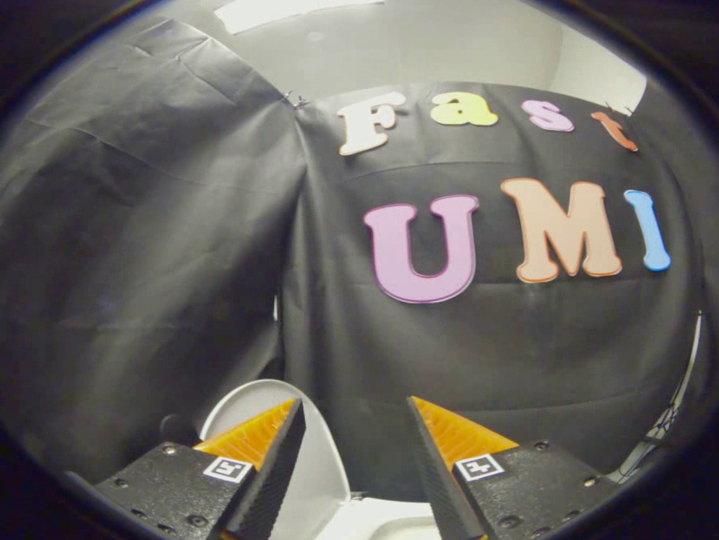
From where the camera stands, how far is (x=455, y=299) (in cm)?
59.7

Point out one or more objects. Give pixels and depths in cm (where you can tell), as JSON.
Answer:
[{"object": "white toilet bowl", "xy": [396, 536]}, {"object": "black cloth wall", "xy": [145, 252], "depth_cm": 39.4}, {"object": "toilet lid", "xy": [323, 463]}]

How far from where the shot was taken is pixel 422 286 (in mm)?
639

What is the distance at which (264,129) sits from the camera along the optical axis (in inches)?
32.99

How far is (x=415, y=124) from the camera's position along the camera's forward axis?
0.805m

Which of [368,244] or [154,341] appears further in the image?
[368,244]

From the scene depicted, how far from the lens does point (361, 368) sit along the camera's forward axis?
630mm

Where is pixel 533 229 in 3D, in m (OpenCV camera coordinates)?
(0.454, -0.128, 0.565)

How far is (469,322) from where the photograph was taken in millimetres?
569

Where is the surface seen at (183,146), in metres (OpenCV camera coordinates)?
(-0.494, -0.407, 0.523)

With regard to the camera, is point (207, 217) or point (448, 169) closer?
point (207, 217)

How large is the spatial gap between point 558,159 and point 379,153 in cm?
61.9

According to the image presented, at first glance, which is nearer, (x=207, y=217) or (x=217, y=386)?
(x=217, y=386)

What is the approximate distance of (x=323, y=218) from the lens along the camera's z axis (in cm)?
81.8

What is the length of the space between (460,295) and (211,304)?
572 mm

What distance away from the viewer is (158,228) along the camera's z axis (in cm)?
43.6

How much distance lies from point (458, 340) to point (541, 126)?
901 mm

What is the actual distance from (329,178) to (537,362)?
2.972 ft
